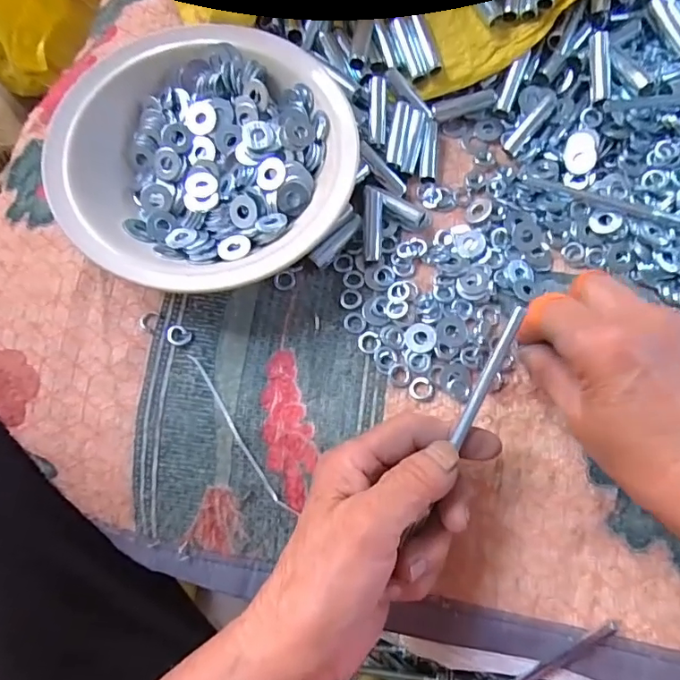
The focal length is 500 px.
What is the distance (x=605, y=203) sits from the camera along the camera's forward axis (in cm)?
31.1

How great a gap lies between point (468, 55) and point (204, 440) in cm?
29.4

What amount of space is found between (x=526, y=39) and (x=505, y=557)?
317 millimetres

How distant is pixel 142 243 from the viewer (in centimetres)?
28.8

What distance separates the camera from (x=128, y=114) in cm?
30.4

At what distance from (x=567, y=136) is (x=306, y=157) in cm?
17.0

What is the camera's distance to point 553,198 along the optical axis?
1.039 ft

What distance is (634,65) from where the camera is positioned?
31.3cm

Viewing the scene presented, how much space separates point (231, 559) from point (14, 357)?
17.4cm

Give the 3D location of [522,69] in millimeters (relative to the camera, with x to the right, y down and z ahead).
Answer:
(119, -177, 327)

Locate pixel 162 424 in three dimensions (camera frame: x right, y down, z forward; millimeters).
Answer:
(-102, 48, 287)

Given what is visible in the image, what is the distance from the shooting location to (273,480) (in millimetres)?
289

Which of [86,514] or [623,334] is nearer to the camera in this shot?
[623,334]

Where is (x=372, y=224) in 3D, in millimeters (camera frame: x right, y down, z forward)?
(20, -72, 310)

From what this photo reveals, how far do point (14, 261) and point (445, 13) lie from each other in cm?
31.9

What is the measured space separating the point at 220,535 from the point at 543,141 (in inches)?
12.54

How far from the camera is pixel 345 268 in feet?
1.031

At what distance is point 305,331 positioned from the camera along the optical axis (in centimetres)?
30.3

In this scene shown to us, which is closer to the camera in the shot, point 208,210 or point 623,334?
point 623,334

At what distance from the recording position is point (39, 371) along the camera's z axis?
11.48 inches

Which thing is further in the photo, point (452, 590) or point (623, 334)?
point (452, 590)
